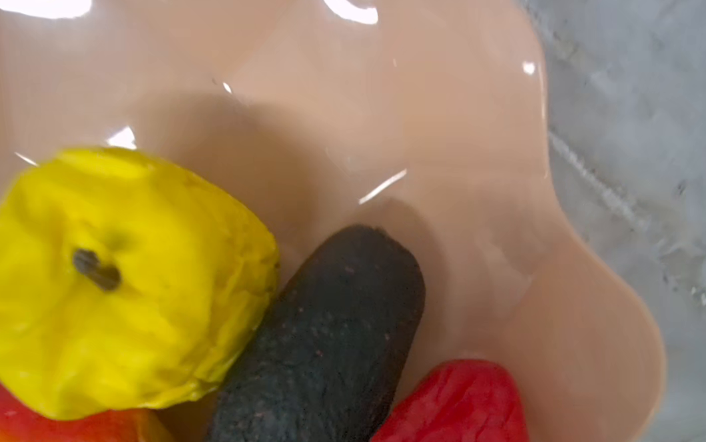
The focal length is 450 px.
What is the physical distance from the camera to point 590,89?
0.610 ft

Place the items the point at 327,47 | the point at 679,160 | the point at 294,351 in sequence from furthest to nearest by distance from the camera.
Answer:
the point at 679,160 > the point at 327,47 > the point at 294,351

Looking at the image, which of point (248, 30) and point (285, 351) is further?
point (248, 30)

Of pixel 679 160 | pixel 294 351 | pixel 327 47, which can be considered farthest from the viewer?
pixel 679 160

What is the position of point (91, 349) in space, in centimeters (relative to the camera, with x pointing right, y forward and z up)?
(-5.7, 11.6, -2.8)

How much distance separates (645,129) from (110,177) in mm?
194

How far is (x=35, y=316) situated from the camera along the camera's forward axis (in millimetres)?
119

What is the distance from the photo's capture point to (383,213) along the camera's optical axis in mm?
169

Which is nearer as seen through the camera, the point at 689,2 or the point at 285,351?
the point at 285,351

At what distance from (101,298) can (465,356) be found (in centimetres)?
10.4

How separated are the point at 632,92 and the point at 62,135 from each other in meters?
0.215

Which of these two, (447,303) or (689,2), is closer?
(447,303)

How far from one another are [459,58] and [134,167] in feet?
0.289

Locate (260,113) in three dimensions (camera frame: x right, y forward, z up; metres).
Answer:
(-0.029, 0.171, 0.034)

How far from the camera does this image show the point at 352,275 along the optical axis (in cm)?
13.0

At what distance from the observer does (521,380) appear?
133mm

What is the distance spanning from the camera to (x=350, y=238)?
0.140 metres

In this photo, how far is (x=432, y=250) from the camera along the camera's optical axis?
6.28 inches

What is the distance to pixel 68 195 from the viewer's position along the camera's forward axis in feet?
0.396

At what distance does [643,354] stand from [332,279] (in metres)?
0.087

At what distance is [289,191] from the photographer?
176 mm

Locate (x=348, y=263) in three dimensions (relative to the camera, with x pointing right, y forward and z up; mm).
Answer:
(0, 132, -12)
